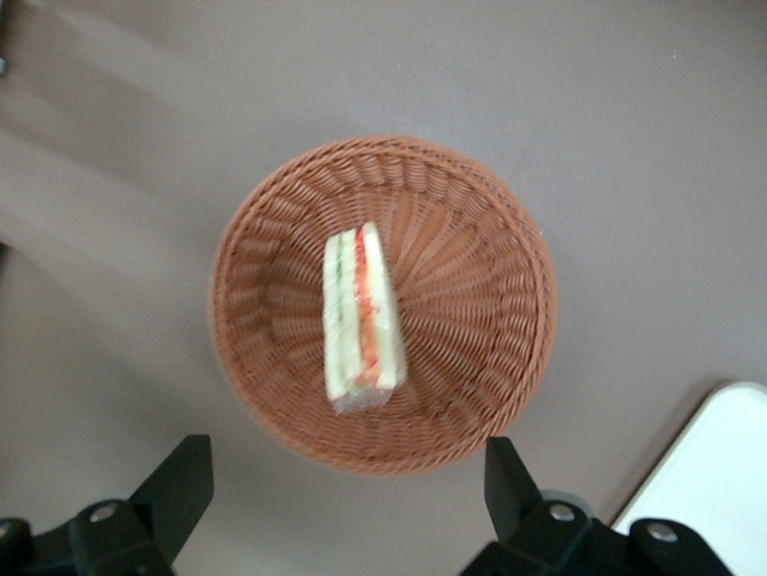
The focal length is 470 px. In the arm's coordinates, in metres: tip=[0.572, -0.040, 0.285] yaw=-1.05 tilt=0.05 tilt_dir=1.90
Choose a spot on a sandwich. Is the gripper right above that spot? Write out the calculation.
Sandwich: at (357, 315)
Where the gripper would land: (382, 327)
Gap right in the picture ~ -0.019 m
Gap up in the picture ~ 0.007 m
Picture right, in the arm's axes = (cos(yaw), sin(yaw)) = (cos(-1.05), sin(-1.05)) = (0.498, -0.867)
Picture up, in the arm's axes = (-sin(yaw), cos(yaw)) = (0.867, 0.498)
Move = gap right * picture right + gap up * picture up = -0.019 * (0.498, -0.867) + 0.007 * (0.867, 0.498) = (-0.003, 0.020) m
New position = tip + move = (0.572, -0.040) + (-0.003, 0.020) = (0.569, -0.020) m
Distance to move = sqrt((-0.003)**2 + 0.020**2) = 0.02022 m
Lined up (within 0.02 m)? 0.02022 >= 0.02, so no
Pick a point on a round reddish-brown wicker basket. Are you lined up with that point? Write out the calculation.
Round reddish-brown wicker basket: at (479, 265)
Where the gripper would land: (382, 327)
Gap right in the picture ~ 0.084 m
Gap up in the picture ~ 0.037 m
Picture right, in the arm's axes = (cos(yaw), sin(yaw)) = (cos(-1.05), sin(-1.05)) = (0.498, -0.867)
Picture up, in the arm's axes = (-sin(yaw), cos(yaw)) = (0.867, 0.498)
Move = gap right * picture right + gap up * picture up = 0.084 * (0.498, -0.867) + 0.037 * (0.867, 0.498) = (0.074, -0.054) m
New position = tip + move = (0.572, -0.040) + (0.074, -0.054) = (0.646, -0.094) m
Distance to move = sqrt(0.074**2 + (-0.054)**2) = 0.092 m
Lined up (within 0.02 m)? 0.092 >= 0.02, so no
